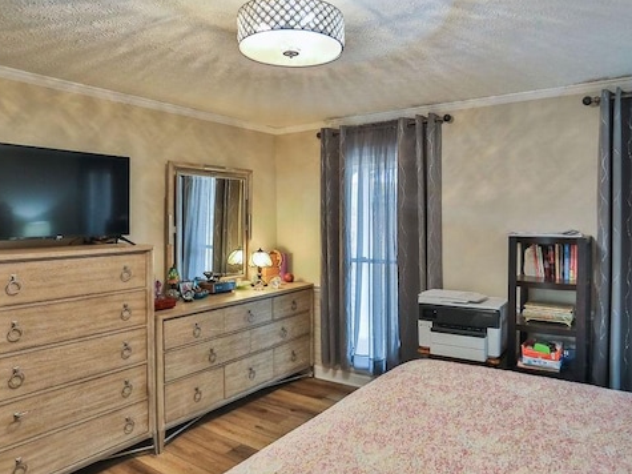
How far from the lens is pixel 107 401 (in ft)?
9.31

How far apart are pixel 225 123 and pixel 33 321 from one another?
2.24 meters

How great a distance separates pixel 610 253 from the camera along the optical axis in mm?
2889

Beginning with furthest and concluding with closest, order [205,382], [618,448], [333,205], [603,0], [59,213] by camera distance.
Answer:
[333,205], [205,382], [59,213], [603,0], [618,448]

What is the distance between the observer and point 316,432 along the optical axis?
1700 mm

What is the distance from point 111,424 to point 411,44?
2.73 m

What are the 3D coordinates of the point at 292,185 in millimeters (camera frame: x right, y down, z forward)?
(-221, -483, 4525)

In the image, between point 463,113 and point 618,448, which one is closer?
point 618,448

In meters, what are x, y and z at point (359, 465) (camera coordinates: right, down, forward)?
(0.14, 0.73, 1.48)

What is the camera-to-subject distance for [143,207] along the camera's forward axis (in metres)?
3.56

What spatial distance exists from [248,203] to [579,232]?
8.84ft

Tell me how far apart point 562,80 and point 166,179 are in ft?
9.37

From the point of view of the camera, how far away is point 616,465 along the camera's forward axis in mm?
1440

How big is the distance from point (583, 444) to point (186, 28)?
2355mm

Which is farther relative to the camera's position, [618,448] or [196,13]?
[196,13]

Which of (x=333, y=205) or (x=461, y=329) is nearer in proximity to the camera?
(x=461, y=329)

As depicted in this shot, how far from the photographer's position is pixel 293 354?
13.8ft

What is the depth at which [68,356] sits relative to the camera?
8.74ft

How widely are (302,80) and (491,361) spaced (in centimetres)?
220

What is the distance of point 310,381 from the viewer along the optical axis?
4.34 metres

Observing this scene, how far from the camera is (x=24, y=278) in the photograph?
8.17 ft

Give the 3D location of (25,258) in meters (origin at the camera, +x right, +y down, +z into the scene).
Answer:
(-1.47, 0.11, 2.49)

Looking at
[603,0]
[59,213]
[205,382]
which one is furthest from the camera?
[205,382]
